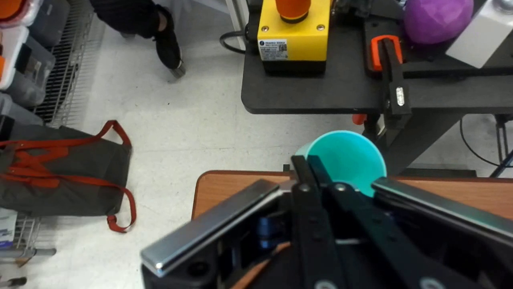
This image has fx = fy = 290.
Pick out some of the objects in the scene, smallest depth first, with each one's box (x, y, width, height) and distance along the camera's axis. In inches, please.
1. purple ball: [404, 0, 70, 44]; 10.9 in
2. orange black clamp: [353, 35, 58, 90]; 11.7 in
3. yellow emergency stop box: [258, 0, 73, 73]; 12.1 in
4. gray bag: [0, 120, 136, 112]; 37.4 in
5. metal wire shelf: [0, 214, 56, 44]; 41.5 in
6. clear plastic bin: [0, 26, 55, 81]; 45.9 in
7. clear plastic bin: [29, 0, 41, 47]; 50.7 in
8. metal wire shelf: [33, 0, 72, 128]; 53.7 in

